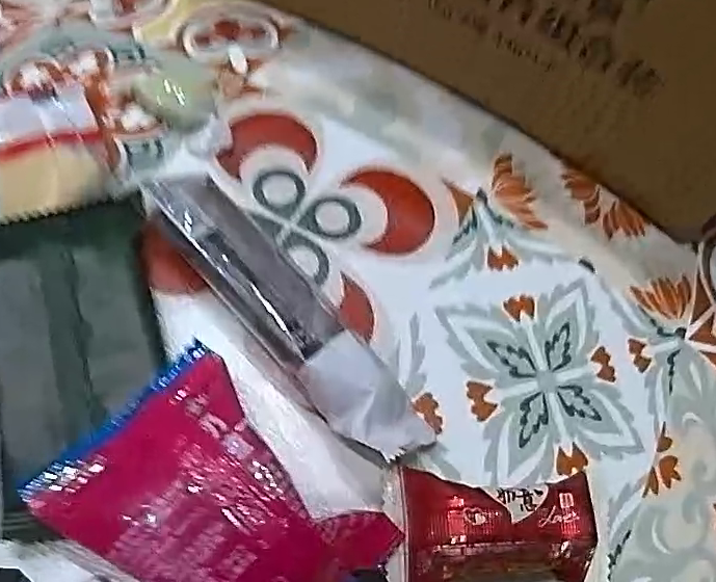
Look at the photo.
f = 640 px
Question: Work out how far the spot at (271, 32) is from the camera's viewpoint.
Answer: Relative to the camera, the spot at (271, 32) sits at a depth of 24.4 cm.

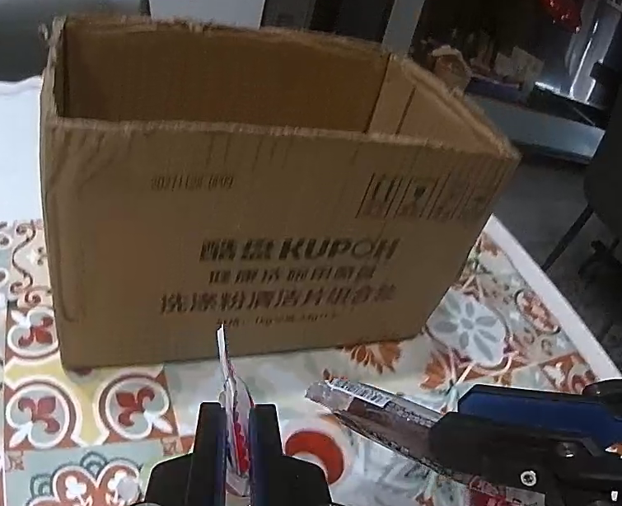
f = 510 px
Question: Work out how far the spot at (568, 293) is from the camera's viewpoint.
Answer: Relative to the camera, the spot at (568, 293) sits at a depth of 184.5 cm.

